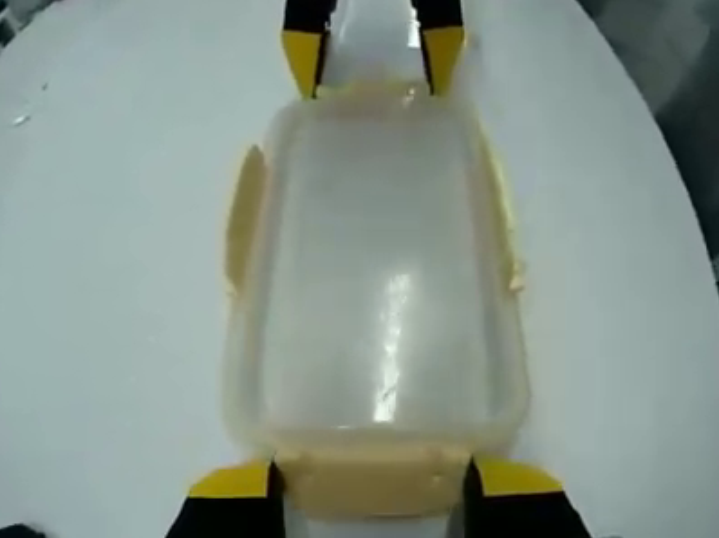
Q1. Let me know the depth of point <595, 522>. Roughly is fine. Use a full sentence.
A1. From the viewpoint of this photo, point <595, 522> is 11 cm away.

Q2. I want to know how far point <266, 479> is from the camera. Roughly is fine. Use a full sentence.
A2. In camera coordinates, point <266, 479> has a depth of 9 cm.

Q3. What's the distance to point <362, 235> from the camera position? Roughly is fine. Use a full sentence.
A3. The picture puts point <362, 235> at a depth of 17 cm.

